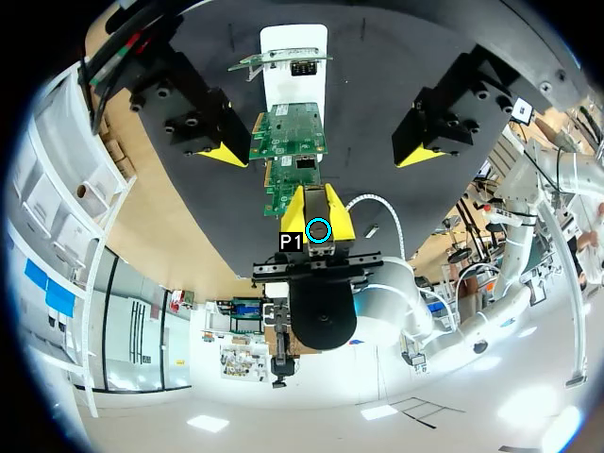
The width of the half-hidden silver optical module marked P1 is 0.016 m.
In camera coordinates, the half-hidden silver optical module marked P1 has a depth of 0.123 m.
